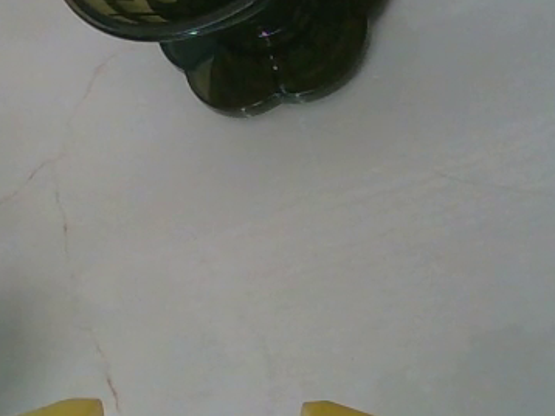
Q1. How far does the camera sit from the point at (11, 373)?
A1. 0.257 m

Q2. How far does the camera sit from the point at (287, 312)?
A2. 0.226 m

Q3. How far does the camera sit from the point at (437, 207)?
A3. 0.218 m

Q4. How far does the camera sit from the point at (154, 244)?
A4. 0.250 m

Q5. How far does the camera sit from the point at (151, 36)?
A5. 0.175 m

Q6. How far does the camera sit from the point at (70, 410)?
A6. 0.082 m

